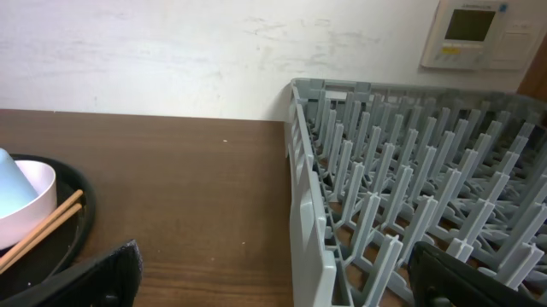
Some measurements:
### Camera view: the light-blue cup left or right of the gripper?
Left.

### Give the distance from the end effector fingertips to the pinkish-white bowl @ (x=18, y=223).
0.313 metres.

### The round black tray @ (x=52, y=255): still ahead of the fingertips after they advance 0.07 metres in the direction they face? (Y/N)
Y.

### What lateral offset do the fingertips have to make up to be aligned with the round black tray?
Left: 0.226 metres.

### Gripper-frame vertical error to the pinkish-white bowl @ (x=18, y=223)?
Down: 0.108 metres.

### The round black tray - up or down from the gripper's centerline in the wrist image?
Down.

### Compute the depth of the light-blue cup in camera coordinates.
0.292 metres.

